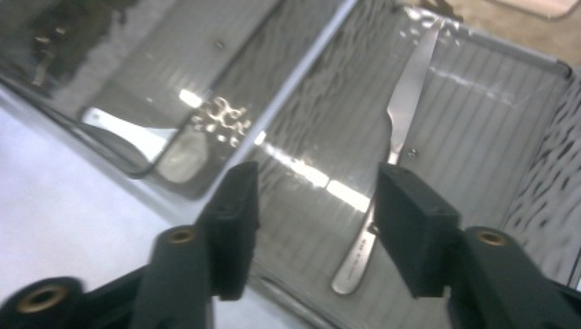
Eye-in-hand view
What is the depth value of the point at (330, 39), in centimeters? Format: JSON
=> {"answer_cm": 17.5}
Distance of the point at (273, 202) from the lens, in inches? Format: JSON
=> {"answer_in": 8.8}
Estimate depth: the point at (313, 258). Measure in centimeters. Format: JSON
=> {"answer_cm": 20.9}
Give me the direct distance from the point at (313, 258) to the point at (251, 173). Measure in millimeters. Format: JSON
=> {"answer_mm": 133}
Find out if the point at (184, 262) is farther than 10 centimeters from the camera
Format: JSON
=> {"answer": false}
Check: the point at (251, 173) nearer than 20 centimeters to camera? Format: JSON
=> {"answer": true}
